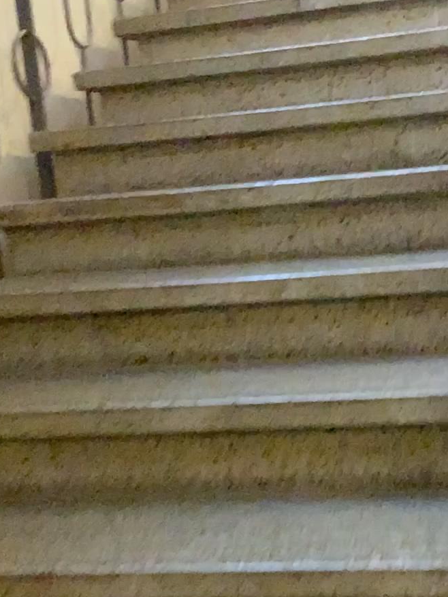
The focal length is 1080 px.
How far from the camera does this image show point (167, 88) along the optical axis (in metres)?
3.07

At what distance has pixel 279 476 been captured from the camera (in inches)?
70.2

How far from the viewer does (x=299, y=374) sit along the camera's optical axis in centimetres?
182

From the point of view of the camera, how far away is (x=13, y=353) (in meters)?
2.19

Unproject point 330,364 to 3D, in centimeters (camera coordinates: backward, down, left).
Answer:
(-184, 11, -18)

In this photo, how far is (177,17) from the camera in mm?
3472

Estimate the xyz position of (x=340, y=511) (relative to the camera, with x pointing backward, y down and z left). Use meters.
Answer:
(-1.63, 0.33, -0.18)

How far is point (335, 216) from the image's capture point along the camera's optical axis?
2.29 meters

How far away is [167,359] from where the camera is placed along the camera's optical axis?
1995mm

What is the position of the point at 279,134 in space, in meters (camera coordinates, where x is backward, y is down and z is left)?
(-2.63, -0.39, -0.13)

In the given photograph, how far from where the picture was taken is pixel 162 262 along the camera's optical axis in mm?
2246

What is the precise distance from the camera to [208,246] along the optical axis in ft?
7.44
